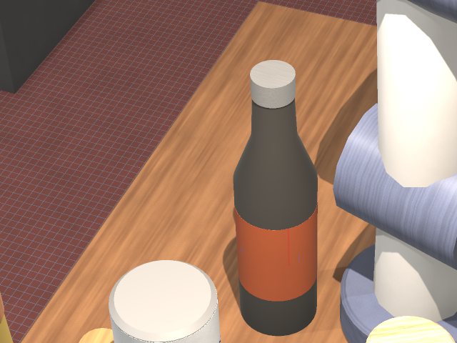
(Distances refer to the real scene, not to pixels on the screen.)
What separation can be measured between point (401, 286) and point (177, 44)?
1.93 metres

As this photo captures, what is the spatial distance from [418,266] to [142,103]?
1.79m

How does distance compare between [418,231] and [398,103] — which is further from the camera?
[418,231]

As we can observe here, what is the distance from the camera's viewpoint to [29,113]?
262.9 cm

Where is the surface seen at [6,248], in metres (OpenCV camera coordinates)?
(-0.412, 0.142, 2.344)

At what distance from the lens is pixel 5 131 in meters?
2.59

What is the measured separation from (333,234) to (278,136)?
0.707ft

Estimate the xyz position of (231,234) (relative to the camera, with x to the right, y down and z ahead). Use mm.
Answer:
(3, 52, 1050)

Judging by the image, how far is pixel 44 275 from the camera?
7.510 ft

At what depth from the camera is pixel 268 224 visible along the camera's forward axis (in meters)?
0.89

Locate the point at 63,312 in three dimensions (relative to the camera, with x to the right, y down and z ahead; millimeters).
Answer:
(-130, 111, 995)

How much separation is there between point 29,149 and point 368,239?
159.5cm

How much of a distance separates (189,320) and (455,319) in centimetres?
21.2

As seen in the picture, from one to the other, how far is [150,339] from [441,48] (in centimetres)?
26.9

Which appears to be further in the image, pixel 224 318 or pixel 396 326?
pixel 224 318

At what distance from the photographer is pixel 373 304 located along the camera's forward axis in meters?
0.94

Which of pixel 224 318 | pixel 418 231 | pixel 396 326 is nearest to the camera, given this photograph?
pixel 396 326

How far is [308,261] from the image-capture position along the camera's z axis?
0.93 meters

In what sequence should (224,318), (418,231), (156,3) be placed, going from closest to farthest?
(418,231) < (224,318) < (156,3)

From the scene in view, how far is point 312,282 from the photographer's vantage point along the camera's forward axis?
94.8 cm

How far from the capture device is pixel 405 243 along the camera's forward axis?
87.6 cm

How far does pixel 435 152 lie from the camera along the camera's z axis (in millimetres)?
808

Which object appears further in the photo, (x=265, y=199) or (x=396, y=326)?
(x=265, y=199)
